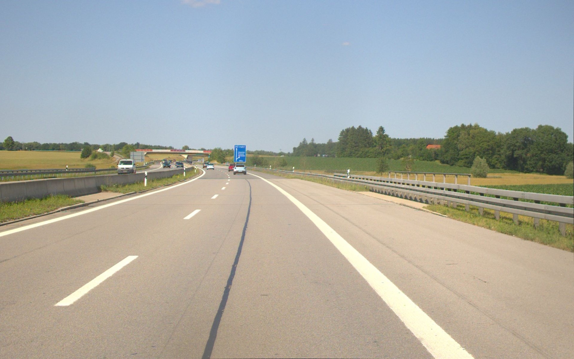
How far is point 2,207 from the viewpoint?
2953 cm

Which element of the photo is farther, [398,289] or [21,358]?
[398,289]

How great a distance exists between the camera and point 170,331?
937cm

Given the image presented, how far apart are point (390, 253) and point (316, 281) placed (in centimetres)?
442

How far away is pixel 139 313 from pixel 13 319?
125 cm

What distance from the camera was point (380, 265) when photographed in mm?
15355

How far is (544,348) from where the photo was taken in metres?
8.61

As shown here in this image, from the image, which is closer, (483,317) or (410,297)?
(483,317)

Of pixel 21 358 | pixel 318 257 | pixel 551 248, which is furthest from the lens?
pixel 551 248

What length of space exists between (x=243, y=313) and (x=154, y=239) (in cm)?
1029

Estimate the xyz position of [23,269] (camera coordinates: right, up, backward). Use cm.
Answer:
(-381, -135, -1491)

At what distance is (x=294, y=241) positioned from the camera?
65.7 ft

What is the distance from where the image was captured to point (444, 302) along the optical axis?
11.3 metres

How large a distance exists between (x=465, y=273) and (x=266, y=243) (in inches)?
232

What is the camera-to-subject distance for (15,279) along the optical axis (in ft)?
44.8

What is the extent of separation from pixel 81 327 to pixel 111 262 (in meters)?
6.36

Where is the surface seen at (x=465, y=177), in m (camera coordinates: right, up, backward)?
(6.63, -0.06, -37.59)

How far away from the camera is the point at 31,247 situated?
62.2 feet

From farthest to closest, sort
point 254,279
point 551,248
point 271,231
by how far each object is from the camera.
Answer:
point 271,231, point 551,248, point 254,279

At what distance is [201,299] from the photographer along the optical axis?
11.6 meters

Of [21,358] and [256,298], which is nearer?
[21,358]

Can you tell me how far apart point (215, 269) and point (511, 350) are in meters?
6.94

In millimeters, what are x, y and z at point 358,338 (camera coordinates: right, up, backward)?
(645, -1429, -9053)
